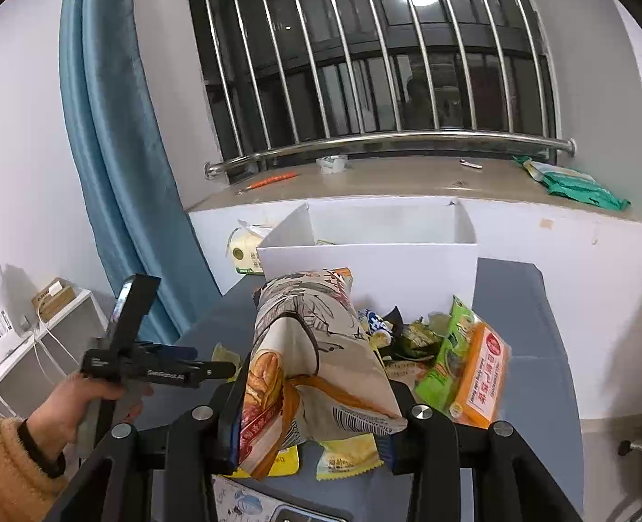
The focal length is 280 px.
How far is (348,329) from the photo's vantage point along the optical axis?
95mm

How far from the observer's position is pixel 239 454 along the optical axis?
6.0 cm

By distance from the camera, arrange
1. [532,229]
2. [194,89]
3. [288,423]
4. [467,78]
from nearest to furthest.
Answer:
1. [288,423]
2. [532,229]
3. [467,78]
4. [194,89]

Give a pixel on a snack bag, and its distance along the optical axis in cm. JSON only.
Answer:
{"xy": [315, 360], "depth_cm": 8.5}

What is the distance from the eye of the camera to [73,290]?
2.248ft

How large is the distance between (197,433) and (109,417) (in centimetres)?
24.4

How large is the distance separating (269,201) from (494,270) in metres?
0.495

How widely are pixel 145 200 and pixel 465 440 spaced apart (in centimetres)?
76.5

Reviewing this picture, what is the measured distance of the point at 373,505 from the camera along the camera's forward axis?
0.162 meters

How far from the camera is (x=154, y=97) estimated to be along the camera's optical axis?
63.3cm

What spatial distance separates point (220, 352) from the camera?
33.4 cm

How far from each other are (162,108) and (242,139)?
15.89 inches

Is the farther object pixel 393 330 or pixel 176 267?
pixel 176 267

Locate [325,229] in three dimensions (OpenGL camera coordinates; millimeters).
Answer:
(9, 62, -554)

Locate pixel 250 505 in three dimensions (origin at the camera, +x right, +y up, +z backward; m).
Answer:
(-0.058, -0.207, -0.164)

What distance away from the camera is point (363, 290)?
0.354 meters

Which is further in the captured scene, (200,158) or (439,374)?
(200,158)

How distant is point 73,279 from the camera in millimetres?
717
